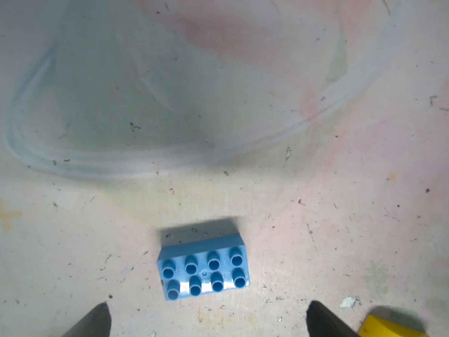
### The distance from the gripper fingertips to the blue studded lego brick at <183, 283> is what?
57mm

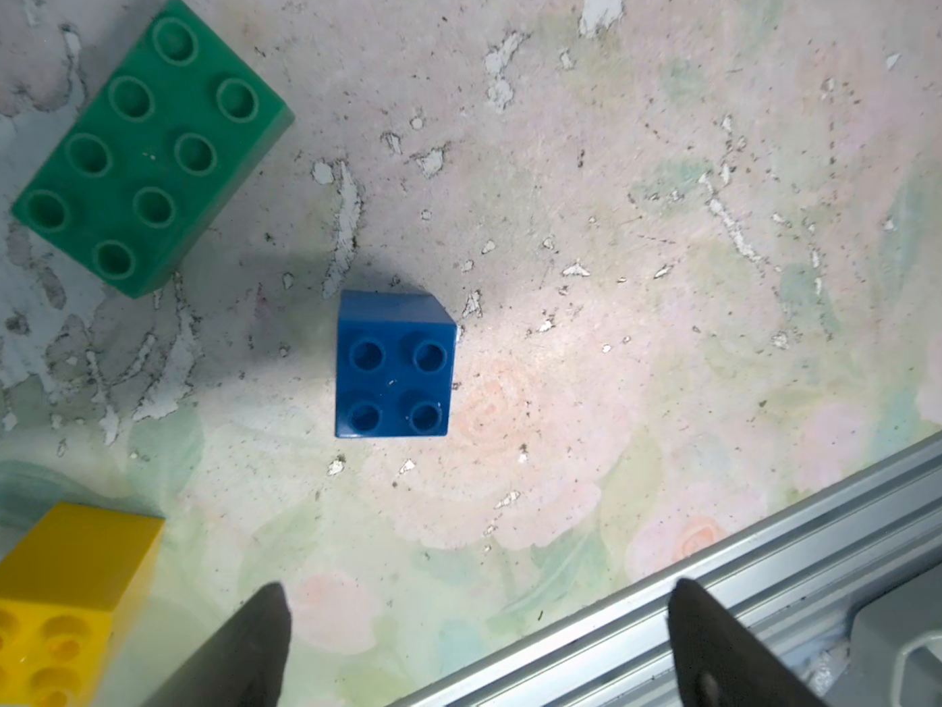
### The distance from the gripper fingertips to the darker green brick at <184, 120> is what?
123mm

